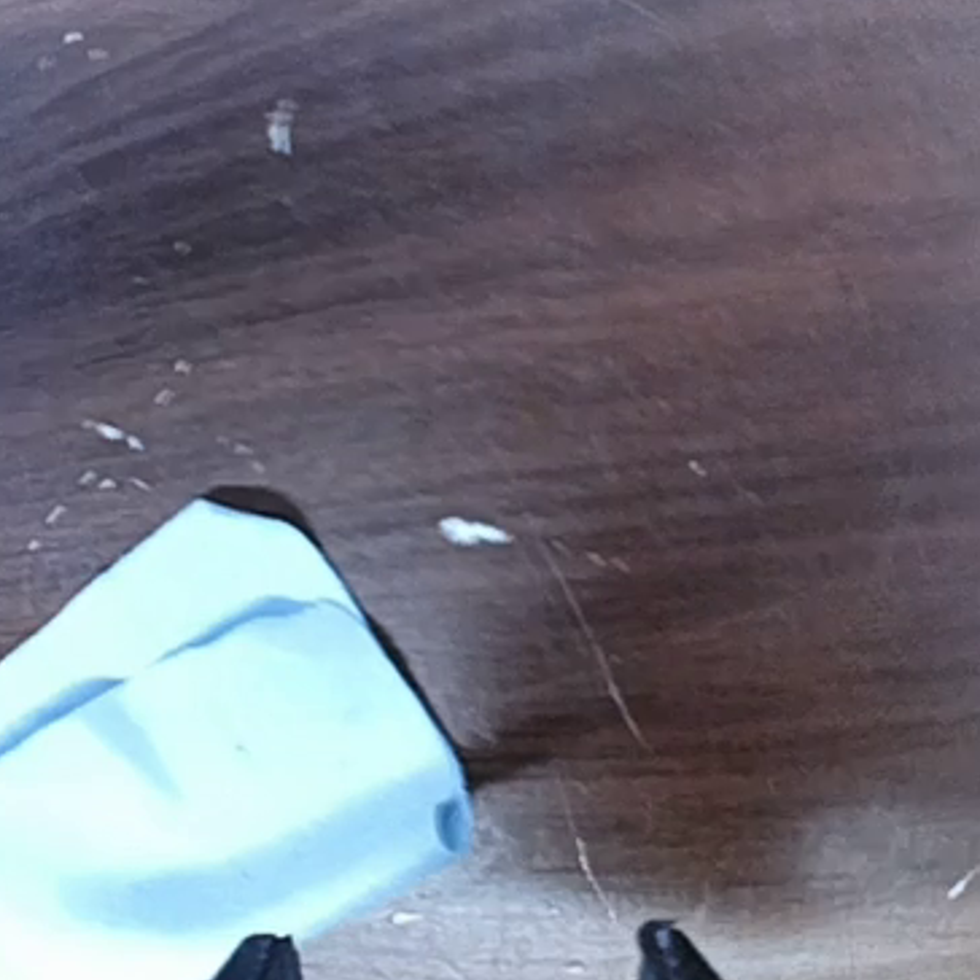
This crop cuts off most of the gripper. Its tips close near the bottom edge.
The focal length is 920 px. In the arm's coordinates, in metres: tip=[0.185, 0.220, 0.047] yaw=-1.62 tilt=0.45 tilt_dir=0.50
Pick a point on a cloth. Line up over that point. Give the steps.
Cloth: pixel (200, 763)
Where the gripper would land: (527, 837)
Offset right in the picture ≈ -0.053 m
Offset up in the picture ≈ 0.007 m
Picture right, in the arm's axes = (cos(yaw), sin(yaw)) = (cos(-1.62), sin(-1.62)) = (-0.049, -0.999)
Picture up, in the arm's axes = (-sin(yaw), cos(yaw)) = (0.999, -0.049)
Move = offset right × picture right + offset up × picture up = -0.053 × (-0.049, -0.999) + 0.007 × (0.999, -0.049) = (0.010, 0.053) m
New position = tip + move = (0.185, 0.220) + (0.010, 0.053) = (0.195, 0.273) m
Length of the move = √(0.010² + 0.053²) = 0.054 m
Lined up before moving (within 0.02 m)? 0.054 ≥ 0.02, so no
